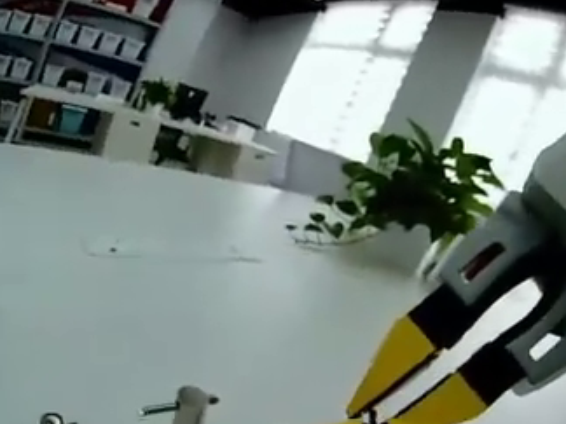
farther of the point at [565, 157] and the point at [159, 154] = The point at [159, 154]
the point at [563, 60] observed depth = 6.7 feet
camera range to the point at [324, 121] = 12.3 feet
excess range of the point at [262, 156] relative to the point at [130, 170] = 8.7 feet
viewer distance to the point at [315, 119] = 12.7 feet
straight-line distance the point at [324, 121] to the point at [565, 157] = 12.4 feet
